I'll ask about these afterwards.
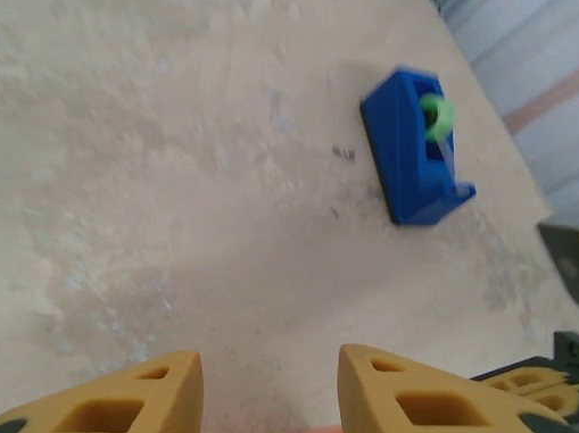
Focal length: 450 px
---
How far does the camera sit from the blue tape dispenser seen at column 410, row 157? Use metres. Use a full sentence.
The camera is separated from the blue tape dispenser seen at column 410, row 157 by 0.440 m.

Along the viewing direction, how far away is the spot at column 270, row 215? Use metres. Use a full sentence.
The spot at column 270, row 215 is at a depth of 0.386 m.

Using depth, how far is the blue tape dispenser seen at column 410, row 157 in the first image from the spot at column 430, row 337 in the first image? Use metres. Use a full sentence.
The distance separating the blue tape dispenser seen at column 410, row 157 in the first image and the spot at column 430, row 337 in the first image is roughly 0.171 m.

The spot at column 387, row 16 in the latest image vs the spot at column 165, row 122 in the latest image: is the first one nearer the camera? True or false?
false

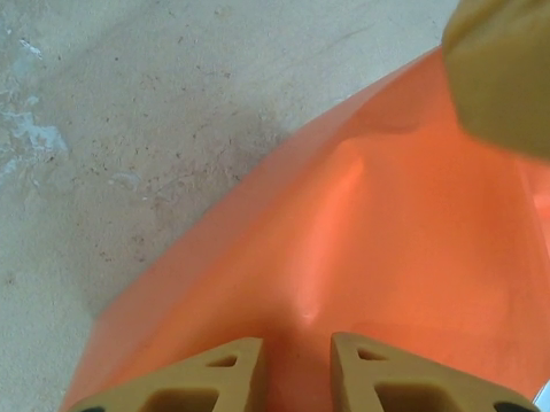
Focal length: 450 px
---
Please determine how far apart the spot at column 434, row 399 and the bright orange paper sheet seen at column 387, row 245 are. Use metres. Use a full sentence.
The direct distance between the spot at column 434, row 399 and the bright orange paper sheet seen at column 387, row 245 works out to 0.038 m.

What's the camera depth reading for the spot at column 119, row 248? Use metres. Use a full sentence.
The spot at column 119, row 248 lies at roughly 0.228 m from the camera.

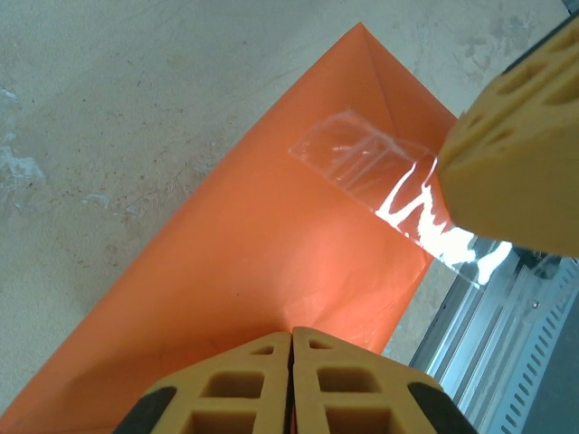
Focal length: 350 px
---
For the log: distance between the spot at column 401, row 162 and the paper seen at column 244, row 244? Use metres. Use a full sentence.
The distance from the spot at column 401, row 162 to the paper seen at column 244, row 244 is 0.057 m.

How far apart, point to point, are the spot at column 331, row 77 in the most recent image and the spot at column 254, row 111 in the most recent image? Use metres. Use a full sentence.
The distance of the spot at column 331, row 77 in the most recent image from the spot at column 254, row 111 in the most recent image is about 0.161 m.

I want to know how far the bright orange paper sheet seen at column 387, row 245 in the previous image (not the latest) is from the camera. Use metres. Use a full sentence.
The z-distance from the camera to the bright orange paper sheet seen at column 387, row 245 in the previous image (not the latest) is 0.102 m.

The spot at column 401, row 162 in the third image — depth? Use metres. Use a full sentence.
The distance from the camera to the spot at column 401, row 162 in the third image is 0.111 m.

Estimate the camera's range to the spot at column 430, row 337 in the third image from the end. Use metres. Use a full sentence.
The scene depth at the spot at column 430, row 337 in the third image from the end is 0.422 m.

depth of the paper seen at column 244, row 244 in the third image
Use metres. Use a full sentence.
Relative to the camera, the paper seen at column 244, row 244 in the third image sits at a depth of 0.092 m.

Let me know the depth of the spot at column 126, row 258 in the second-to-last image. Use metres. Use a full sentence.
The spot at column 126, row 258 in the second-to-last image lies at roughly 0.229 m from the camera.

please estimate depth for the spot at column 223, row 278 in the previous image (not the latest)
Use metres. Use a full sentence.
The spot at column 223, row 278 in the previous image (not the latest) is at a depth of 0.091 m.

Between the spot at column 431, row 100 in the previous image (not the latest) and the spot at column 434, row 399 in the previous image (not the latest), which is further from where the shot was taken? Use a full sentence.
Of the spot at column 434, row 399 in the previous image (not the latest) and the spot at column 431, row 100 in the previous image (not the latest), the more distant from the viewpoint is the spot at column 431, row 100 in the previous image (not the latest).

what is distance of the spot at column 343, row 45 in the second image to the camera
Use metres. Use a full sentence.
The distance between the camera and the spot at column 343, row 45 in the second image comes out to 0.273 m.

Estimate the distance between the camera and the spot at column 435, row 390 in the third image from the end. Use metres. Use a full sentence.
Measured from the camera, the spot at column 435, row 390 in the third image from the end is 0.073 m away.

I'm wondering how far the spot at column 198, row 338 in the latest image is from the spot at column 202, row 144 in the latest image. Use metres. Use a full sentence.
A string stretched from the spot at column 202, row 144 in the latest image to the spot at column 198, row 338 in the latest image would measure 0.182 m.

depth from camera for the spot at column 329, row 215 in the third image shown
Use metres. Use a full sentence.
The spot at column 329, row 215 in the third image shown has a depth from the camera of 0.102 m.

